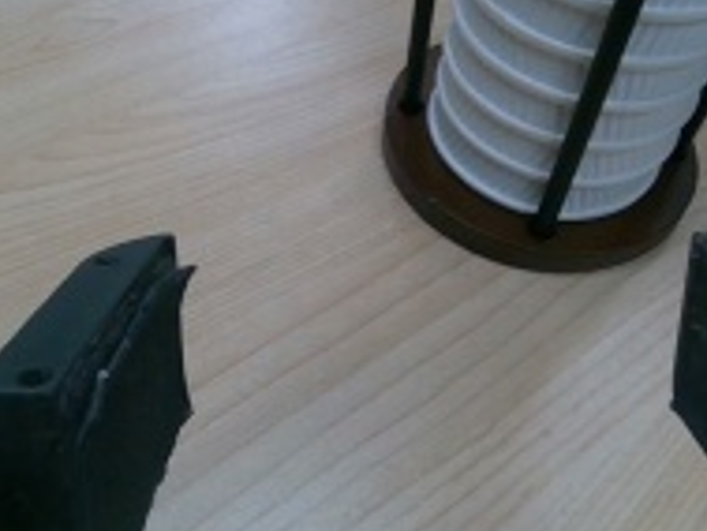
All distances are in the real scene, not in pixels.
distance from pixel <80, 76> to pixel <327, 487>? 6.8in
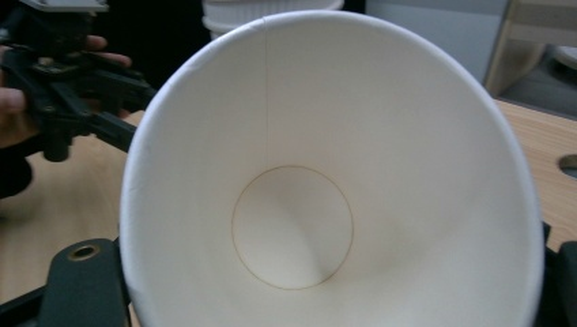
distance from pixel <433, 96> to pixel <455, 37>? 61.9in
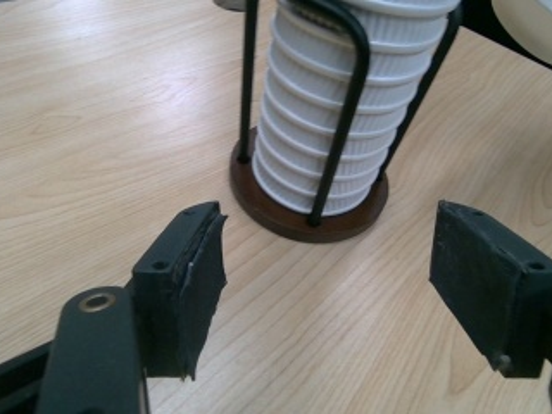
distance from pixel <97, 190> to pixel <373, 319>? 6.9in
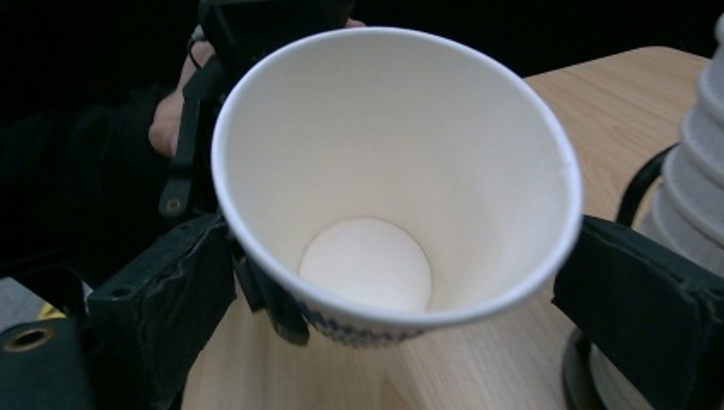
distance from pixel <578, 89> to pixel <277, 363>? 17.9in
